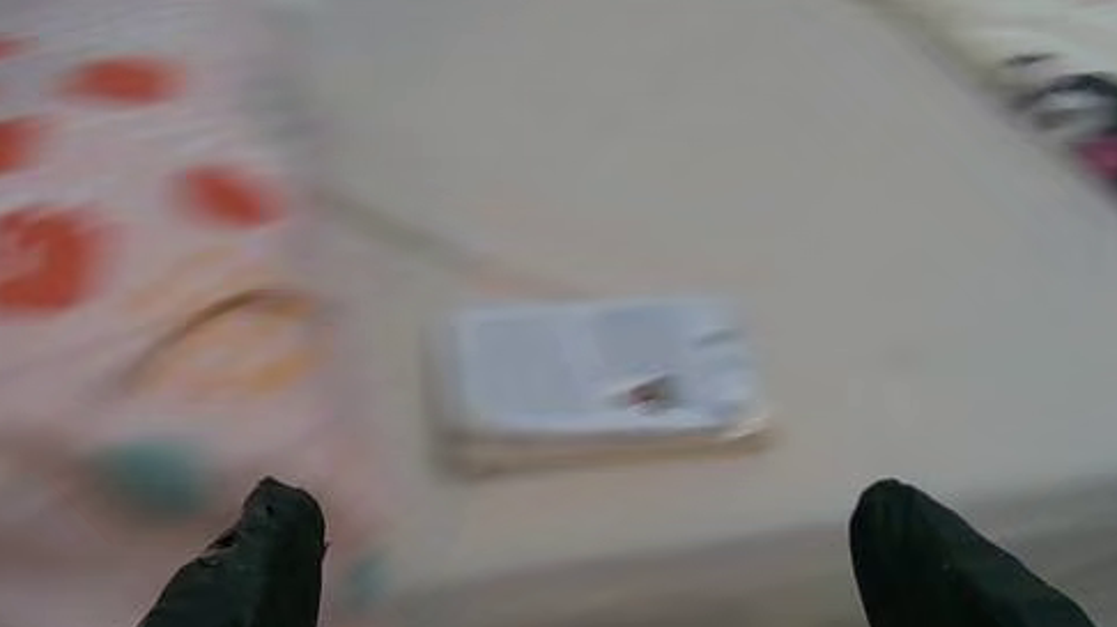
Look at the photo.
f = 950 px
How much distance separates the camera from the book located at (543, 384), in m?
The estimated depth of the book located at (543, 384) from the camera is 0.589 m.
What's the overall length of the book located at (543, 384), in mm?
End to end, the book located at (543, 384) spans about 203 mm.
